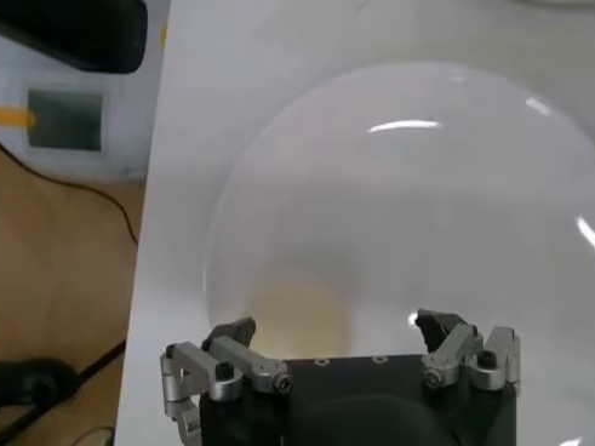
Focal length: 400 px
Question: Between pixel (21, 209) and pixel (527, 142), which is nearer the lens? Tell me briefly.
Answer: Weighing pixel (527, 142) against pixel (21, 209) for camera distance, the nearer is pixel (527, 142).

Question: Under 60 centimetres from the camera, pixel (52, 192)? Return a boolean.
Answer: false

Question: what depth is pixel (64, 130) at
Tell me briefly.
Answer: Pixel (64, 130) has a depth from the camera of 83.4 centimetres.

